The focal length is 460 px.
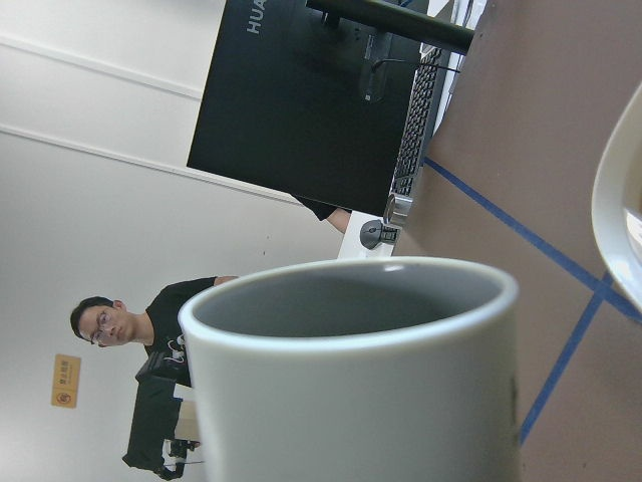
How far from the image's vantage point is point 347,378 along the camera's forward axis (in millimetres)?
97

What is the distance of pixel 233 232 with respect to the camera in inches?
108.45

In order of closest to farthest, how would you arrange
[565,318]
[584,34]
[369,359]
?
[369,359], [565,318], [584,34]

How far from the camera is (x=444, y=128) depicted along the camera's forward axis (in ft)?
2.205

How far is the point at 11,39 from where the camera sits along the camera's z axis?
2.281 m

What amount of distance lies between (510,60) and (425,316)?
47.7 centimetres

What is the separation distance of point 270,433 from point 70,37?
2.749m

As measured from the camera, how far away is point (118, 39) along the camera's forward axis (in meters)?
2.345

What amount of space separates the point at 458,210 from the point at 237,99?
0.359m

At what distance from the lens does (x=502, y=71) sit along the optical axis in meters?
0.551

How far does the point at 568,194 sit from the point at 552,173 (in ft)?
0.112

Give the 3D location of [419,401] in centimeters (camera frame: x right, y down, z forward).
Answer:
(2.1, 3.5, 10.1)

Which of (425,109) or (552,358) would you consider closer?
(552,358)

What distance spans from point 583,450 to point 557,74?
332 mm

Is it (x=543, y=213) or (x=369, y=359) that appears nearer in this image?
(x=369, y=359)

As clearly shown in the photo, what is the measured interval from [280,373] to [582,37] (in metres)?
0.457

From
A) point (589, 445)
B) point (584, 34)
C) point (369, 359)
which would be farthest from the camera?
point (584, 34)

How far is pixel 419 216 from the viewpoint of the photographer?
694 mm

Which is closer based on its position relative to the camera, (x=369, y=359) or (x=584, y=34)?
(x=369, y=359)

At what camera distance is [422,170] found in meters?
0.714

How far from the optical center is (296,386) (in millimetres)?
98

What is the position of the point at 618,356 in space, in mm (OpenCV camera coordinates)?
(200, 79, 312)

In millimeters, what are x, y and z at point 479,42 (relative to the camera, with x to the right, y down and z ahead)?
(213, -265, 626)
